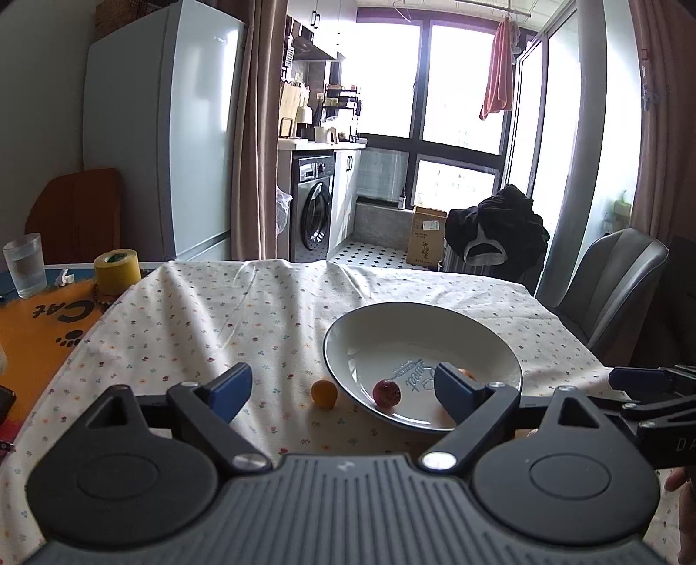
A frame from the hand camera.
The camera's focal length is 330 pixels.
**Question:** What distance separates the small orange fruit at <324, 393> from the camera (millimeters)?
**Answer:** 286 millimeters, roughly.

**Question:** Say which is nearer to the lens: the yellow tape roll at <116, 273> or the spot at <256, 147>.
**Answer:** The yellow tape roll at <116, 273>, by the look of it.

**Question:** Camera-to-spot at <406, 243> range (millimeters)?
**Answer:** About 2848 millimeters.

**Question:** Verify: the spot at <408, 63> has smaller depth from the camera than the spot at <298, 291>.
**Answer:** no

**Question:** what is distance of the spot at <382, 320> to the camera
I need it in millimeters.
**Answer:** The camera is 389 millimeters from the spot at <382, 320>.

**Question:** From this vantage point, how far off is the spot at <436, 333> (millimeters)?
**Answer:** The depth is 386 millimeters.

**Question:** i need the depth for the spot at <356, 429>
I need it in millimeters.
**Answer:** About 269 millimeters.

